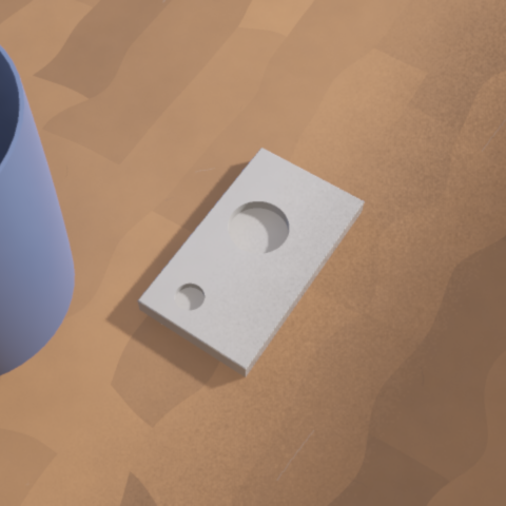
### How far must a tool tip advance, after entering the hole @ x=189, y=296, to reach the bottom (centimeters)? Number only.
0.5

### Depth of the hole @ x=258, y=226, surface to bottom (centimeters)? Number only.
0.7

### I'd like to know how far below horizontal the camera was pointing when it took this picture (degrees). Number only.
60

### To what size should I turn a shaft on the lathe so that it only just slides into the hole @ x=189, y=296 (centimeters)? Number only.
1.5

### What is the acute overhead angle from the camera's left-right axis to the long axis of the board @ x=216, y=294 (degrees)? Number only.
57

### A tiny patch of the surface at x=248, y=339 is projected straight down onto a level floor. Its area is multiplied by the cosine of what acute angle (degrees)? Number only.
0

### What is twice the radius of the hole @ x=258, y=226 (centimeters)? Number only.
3.2

